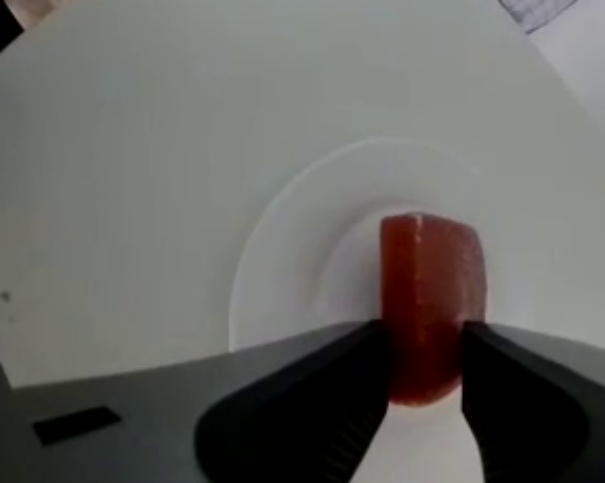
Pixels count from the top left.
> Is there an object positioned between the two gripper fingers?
Yes, there is.
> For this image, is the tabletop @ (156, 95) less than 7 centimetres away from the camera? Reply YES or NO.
NO
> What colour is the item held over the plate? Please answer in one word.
Red
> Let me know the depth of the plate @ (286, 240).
From the viewpoint of this photo, the plate @ (286, 240) is 12.3 centimetres away.
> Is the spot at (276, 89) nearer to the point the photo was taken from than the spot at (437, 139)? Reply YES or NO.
YES
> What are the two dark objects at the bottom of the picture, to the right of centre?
Gripper fingers
